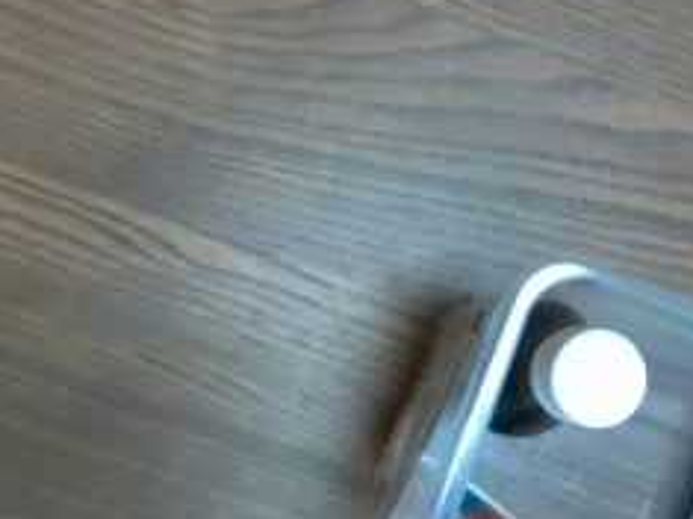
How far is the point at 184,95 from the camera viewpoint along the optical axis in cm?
38.8

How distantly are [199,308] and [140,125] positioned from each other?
7.8 cm

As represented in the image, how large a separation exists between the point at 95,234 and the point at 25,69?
0.240 ft

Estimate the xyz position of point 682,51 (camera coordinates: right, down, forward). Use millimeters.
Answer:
(144, -90, 432)

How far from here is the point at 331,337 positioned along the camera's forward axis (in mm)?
395

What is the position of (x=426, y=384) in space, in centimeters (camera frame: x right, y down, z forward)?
(3.2, 5.2, 40.2)

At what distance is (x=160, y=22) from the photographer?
38.8cm

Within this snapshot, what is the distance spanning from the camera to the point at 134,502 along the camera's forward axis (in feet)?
1.233

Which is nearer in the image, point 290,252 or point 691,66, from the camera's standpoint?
point 290,252

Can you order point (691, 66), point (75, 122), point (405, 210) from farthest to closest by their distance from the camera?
point (691, 66)
point (405, 210)
point (75, 122)

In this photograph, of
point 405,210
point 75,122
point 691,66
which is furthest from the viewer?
point 691,66

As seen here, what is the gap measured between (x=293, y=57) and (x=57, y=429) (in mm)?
179

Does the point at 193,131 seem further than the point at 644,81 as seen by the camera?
No

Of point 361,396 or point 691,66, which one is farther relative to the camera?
point 691,66

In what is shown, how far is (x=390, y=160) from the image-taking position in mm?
404

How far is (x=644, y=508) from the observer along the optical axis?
0.417 m

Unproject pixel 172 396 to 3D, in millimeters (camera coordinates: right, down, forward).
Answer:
(-71, 55, 381)

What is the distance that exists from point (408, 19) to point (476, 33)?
3.0 centimetres

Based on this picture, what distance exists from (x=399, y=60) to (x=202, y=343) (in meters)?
0.144

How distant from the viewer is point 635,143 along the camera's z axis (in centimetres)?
42.6

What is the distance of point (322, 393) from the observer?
39.3cm

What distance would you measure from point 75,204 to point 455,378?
0.559 ft

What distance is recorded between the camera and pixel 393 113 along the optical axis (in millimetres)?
405
